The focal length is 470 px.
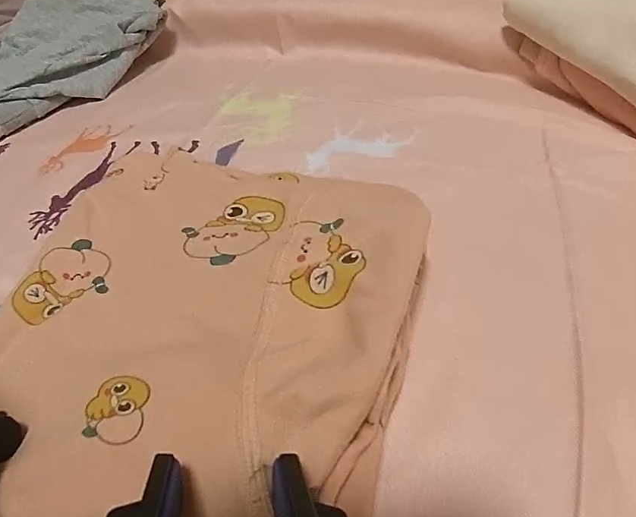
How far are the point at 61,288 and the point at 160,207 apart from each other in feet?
0.208

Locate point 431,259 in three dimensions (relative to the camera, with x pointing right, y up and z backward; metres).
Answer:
(0.053, 0.001, -0.215)

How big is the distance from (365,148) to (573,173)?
0.140 m

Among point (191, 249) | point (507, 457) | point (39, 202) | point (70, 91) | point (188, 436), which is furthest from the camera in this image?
point (70, 91)

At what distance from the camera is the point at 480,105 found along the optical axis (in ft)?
1.126

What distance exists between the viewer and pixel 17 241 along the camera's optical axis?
254 mm

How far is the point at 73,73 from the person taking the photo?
0.424 m

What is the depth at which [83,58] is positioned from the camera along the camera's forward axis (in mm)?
425

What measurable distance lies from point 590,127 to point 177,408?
0.366 metres

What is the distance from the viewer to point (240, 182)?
231 mm

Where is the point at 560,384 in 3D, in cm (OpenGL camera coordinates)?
(9.7, -4.3, -16.1)

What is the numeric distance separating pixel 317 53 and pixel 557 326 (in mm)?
363

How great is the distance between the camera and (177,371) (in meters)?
0.139

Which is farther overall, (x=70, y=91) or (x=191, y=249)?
(x=70, y=91)

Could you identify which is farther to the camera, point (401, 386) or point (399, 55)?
point (399, 55)

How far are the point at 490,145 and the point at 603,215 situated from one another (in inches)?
3.55

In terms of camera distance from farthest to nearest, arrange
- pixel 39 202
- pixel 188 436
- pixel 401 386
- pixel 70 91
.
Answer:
pixel 70 91
pixel 39 202
pixel 401 386
pixel 188 436

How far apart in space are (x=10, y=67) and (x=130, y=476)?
514 millimetres

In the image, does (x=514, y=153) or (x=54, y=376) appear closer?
(x=54, y=376)

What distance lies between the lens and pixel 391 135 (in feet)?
1.015

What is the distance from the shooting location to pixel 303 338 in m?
0.148

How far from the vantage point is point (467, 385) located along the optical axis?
0.163 meters

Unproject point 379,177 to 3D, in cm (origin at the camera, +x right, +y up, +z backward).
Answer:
(3.7, 4.8, -27.1)
